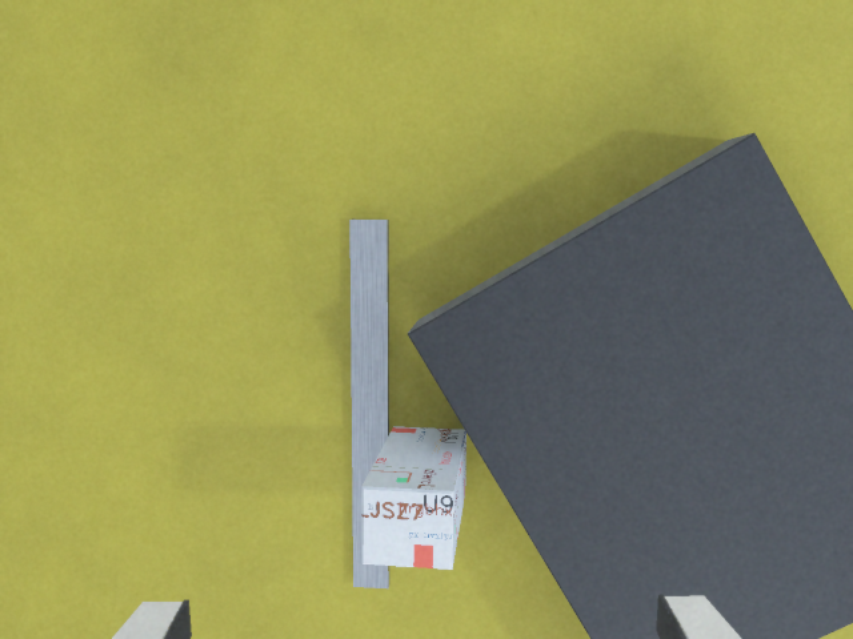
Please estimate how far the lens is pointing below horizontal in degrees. 79°
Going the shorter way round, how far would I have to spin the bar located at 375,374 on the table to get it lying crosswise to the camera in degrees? 90°
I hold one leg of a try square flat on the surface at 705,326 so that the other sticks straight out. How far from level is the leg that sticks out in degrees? 90°
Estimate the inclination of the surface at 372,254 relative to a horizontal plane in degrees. 0°
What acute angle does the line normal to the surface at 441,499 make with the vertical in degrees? 2°
